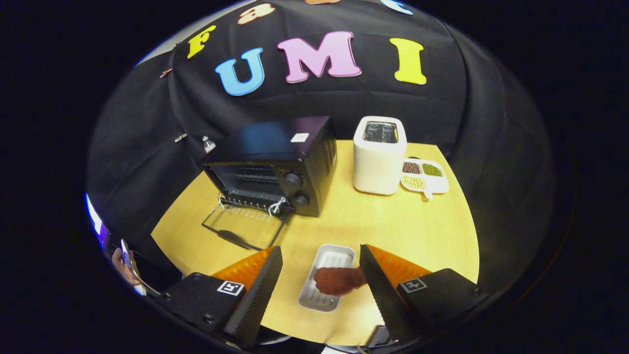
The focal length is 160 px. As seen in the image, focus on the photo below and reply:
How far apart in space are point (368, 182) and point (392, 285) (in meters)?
0.342

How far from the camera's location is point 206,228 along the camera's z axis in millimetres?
408

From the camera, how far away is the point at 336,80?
57.6 cm

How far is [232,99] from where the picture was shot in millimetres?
718

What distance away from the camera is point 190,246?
0.358m

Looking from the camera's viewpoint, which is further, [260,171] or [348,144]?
[348,144]

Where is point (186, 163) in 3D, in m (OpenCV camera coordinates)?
(-1.040, -0.180, 0.928)

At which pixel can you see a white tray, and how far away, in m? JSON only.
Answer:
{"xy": [335, 257], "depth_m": 0.279}

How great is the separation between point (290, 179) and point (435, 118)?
785 mm

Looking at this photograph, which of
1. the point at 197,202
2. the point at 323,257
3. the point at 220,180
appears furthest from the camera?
the point at 197,202

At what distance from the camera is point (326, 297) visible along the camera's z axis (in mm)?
223

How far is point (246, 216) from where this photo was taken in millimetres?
429

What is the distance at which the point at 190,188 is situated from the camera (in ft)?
2.014

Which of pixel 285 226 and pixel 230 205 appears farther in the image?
pixel 230 205

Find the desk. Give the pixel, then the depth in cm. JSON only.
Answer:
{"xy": [408, 226], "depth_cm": 32.1}

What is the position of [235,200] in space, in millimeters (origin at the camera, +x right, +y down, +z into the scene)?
(-254, 60, 439)

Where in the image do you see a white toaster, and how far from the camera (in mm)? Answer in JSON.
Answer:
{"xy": [378, 157], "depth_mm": 332}

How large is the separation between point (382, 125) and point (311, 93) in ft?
1.464

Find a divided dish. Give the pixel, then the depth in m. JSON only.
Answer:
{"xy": [425, 176], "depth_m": 0.404}

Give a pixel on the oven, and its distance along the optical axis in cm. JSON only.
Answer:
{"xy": [275, 167], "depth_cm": 28.7}

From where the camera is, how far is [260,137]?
371 millimetres

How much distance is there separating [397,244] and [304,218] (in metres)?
0.233
